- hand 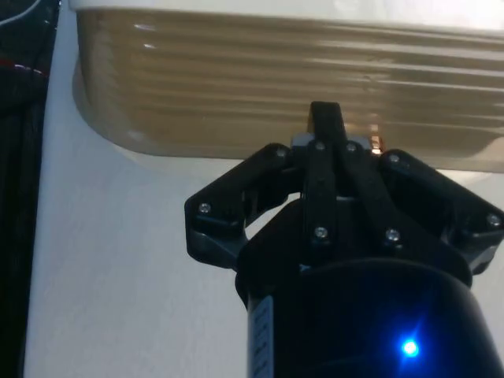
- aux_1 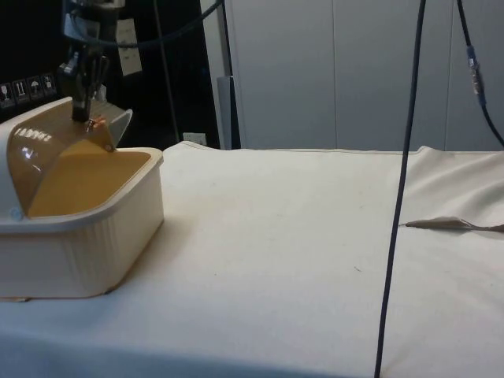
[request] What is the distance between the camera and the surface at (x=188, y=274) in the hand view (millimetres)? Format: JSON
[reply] {"answer_mm": 569}
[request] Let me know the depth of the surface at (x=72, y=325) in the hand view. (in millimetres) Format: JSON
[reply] {"answer_mm": 586}
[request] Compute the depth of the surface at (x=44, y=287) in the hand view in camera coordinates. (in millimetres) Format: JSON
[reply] {"answer_mm": 569}
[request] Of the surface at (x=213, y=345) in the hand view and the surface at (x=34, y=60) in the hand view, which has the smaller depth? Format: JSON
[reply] {"answer": "surface at (x=213, y=345) in the hand view"}
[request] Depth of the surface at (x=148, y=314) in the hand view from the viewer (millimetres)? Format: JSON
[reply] {"answer_mm": 585}
